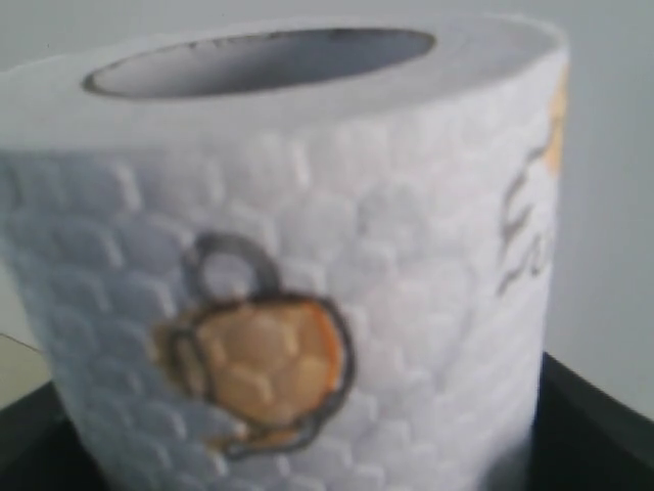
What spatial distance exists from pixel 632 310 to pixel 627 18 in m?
0.22

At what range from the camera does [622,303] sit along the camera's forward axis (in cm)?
40.8

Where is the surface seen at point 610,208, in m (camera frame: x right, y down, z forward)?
(0.216, -0.013, 0.386)

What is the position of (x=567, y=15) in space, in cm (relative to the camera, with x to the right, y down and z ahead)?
(16.8, -14.5, 35.2)

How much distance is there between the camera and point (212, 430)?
5.9cm

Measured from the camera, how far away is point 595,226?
395 mm

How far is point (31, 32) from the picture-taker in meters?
0.52

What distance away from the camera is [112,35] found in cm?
51.3

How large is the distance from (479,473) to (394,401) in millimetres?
20

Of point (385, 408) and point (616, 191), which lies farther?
point (616, 191)

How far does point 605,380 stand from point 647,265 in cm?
11.4

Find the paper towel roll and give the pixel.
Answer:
(307, 257)

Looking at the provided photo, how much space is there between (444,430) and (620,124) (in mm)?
370

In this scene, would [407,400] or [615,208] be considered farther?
[615,208]

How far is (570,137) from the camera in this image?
0.38 meters

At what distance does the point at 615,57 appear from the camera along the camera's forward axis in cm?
34.9

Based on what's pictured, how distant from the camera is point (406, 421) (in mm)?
61
